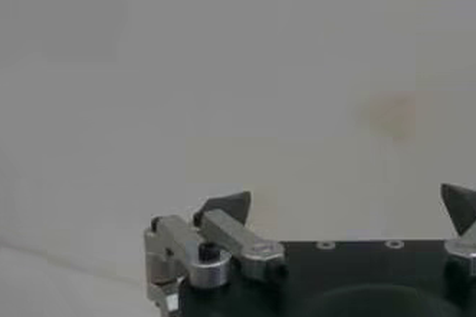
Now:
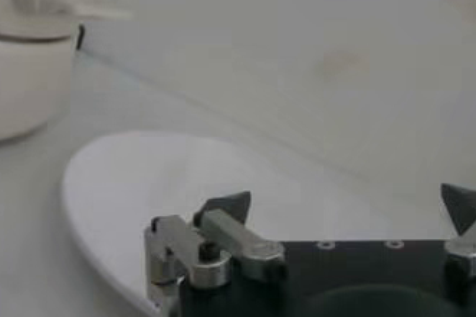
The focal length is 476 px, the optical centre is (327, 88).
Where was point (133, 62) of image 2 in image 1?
[27, 239]
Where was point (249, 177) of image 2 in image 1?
out of view
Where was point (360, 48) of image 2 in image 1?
[273, 184]
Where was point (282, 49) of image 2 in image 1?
[190, 199]
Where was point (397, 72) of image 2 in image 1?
[316, 204]
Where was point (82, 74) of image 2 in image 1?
out of view
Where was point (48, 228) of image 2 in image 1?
out of view
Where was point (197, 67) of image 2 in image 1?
[100, 232]
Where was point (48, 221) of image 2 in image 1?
out of view
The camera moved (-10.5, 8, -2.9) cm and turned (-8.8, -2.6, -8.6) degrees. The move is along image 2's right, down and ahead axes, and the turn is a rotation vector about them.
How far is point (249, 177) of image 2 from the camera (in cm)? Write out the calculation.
In image 1: out of view, so can't triangulate
Estimated depth ≈ 49.3 cm
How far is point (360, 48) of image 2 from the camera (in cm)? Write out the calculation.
In image 1: (273, 184)
Lens distortion: small
Corrected for the turn = (273, 184) rotated by (8.8, 2.6, 8.6) degrees = (287, 102)
Shift in x = 287 - 360 = -73 px
Pixels from centre = 287 - 327 = -40 px
Depth = (focal length · move right - pixels from centre · move ahead) / shift = (476 · (-10.5) - (-40) · (-2.9)) / (-73) = (-4998 - 116) / (-73) = -5114 / (-73) = 70.1 cm
